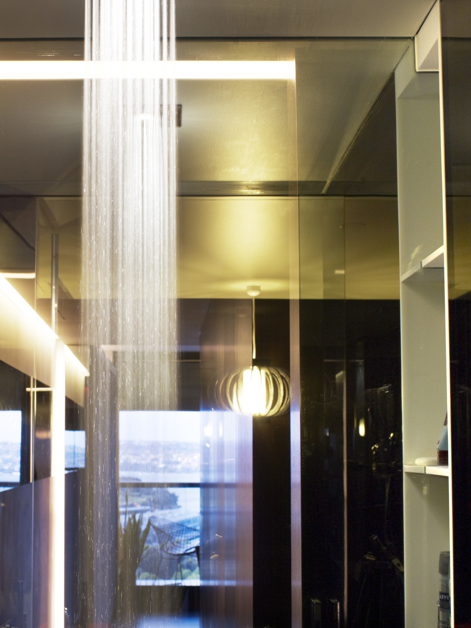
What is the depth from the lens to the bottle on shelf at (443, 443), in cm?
189.1
